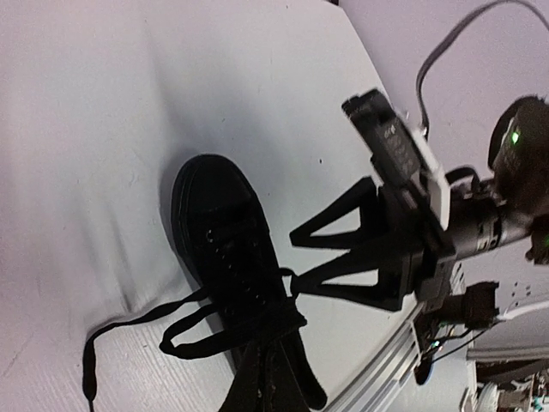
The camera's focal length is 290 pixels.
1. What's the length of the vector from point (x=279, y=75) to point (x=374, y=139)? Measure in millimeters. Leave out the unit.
304
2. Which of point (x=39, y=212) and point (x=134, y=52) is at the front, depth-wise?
point (x=39, y=212)
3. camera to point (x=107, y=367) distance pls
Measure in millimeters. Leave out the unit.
184
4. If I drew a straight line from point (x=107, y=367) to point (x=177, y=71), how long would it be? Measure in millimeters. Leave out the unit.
301
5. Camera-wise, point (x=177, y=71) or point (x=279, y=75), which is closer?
point (x=177, y=71)
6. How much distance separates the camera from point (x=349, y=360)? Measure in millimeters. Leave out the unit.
343
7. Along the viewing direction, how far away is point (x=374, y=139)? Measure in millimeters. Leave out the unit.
136
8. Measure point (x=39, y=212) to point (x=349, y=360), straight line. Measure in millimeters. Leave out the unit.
391
